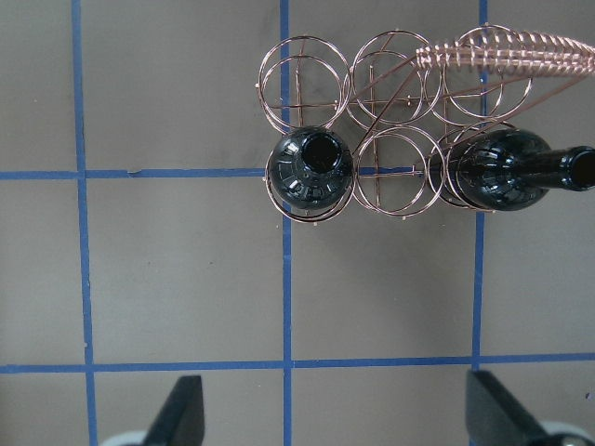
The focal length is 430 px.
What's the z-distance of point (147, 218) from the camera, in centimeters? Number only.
52.0

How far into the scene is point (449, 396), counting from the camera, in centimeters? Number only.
55.0

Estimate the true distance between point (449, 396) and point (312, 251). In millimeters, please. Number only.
258

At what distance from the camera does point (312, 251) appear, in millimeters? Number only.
530

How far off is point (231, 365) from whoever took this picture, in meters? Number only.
0.538

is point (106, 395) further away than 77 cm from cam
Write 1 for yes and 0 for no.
0

